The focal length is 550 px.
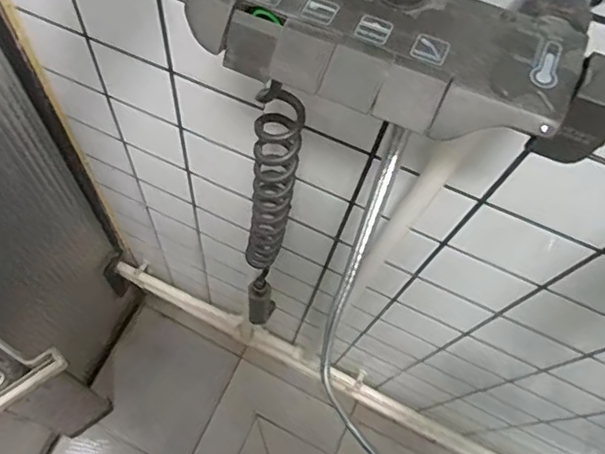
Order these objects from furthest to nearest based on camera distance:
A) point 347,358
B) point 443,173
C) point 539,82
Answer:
point 347,358 → point 443,173 → point 539,82

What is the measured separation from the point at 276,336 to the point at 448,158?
0.77 metres

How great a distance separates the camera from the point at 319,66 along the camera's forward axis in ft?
0.81

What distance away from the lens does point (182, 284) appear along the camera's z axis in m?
1.16

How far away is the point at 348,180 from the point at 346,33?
322 mm

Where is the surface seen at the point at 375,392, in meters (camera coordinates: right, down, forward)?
(0.134, 0.315, 1.110)

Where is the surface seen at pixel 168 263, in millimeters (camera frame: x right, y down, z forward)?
(-286, 76, 1143)

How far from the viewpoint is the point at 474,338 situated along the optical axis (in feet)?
2.40

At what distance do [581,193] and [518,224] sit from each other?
2.69 inches

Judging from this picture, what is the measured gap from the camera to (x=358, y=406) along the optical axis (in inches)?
52.84

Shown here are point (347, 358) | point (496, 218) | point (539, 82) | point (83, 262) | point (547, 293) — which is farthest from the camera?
point (347, 358)

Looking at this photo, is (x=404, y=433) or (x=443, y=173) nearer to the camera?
(x=443, y=173)

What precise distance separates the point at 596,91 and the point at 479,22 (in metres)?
0.06

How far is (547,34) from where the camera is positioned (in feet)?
0.83

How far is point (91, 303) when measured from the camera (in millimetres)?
1100

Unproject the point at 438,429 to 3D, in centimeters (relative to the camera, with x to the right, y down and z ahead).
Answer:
(24.1, 36.9, 107.8)

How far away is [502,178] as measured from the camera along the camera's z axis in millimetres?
446

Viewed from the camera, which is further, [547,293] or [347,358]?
[347,358]

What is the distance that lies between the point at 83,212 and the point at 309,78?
2.487ft

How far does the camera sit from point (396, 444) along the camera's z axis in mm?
1289

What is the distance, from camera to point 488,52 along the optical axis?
0.25 meters

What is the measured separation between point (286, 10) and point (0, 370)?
0.78 metres

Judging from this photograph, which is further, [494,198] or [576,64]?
[494,198]
